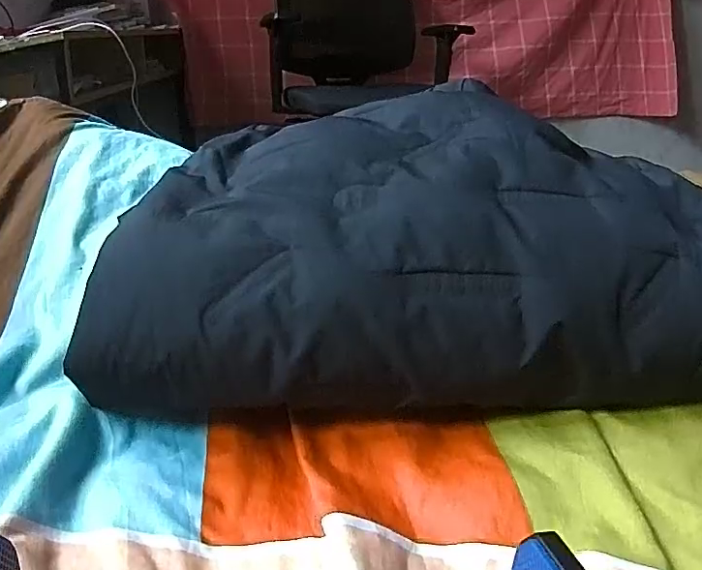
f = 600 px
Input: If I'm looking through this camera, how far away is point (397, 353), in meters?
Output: The depth is 0.31 meters.
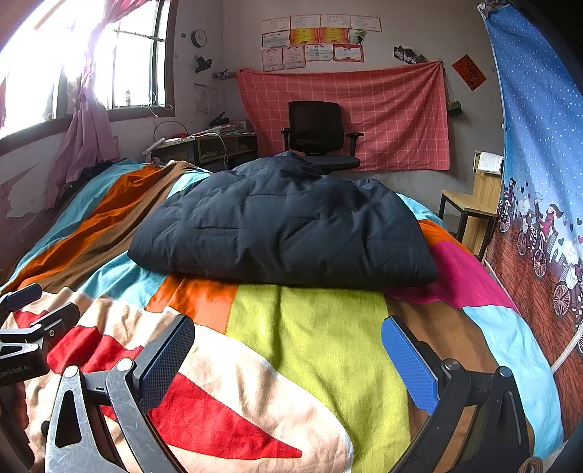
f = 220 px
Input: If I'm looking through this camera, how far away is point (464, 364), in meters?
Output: The depth is 0.18 meters.
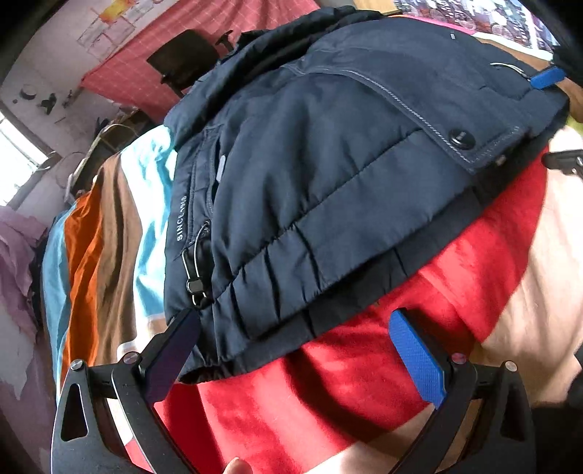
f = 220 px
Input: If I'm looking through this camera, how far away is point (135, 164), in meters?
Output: The depth is 0.37 meters.
